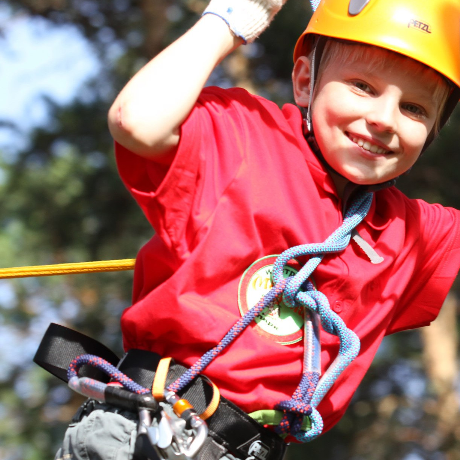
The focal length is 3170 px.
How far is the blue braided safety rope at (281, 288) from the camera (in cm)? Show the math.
Opposite edges: (67, 375), (372, 198)
Actual size ≈ 35.6 cm
Size in pixels = √((372 − 67)² + (375 − 198)²) = 353 px
Distance = focal length × actual size / size in pixels = 3170 × 35.6 / 353 = 319.7 cm
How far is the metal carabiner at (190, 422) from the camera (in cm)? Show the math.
Opposite edges: (168, 391), (193, 457)
Actual size ≈ 7.0 cm
Size in pixels = √((193 − 168)² + (457 − 391)²) = 71 px
Distance = focal length × actual size / size in pixels = 3170 × 7.0 / 71 = 312.5 cm
